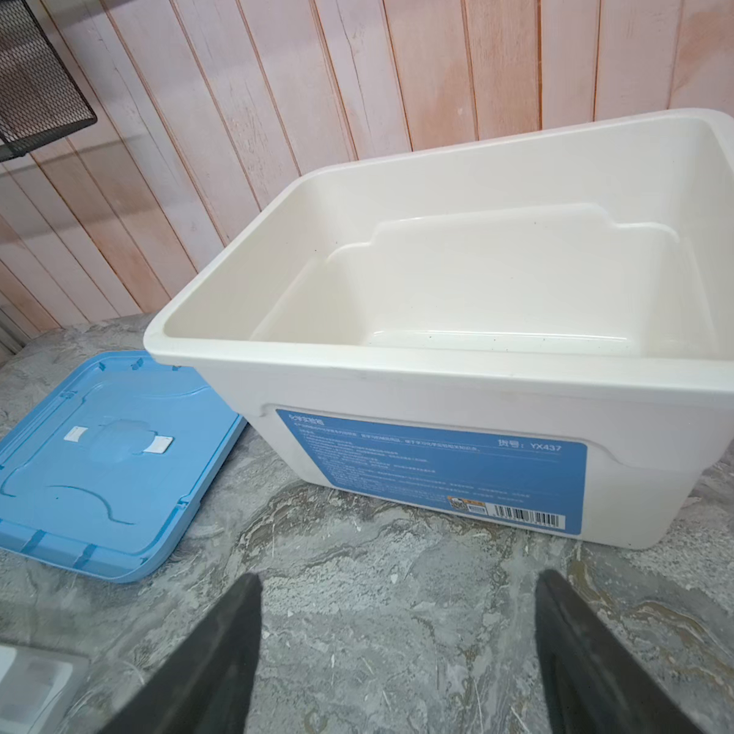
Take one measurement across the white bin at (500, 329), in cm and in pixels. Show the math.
Physical size: about 31.5 cm
Edge pixels: (371, 160), (692, 486)
Apparent size = sqrt((692 - 371)^2 + (486 - 160)^2) = 458 px
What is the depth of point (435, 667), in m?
0.24
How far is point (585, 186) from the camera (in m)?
0.31
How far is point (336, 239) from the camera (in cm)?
40.5
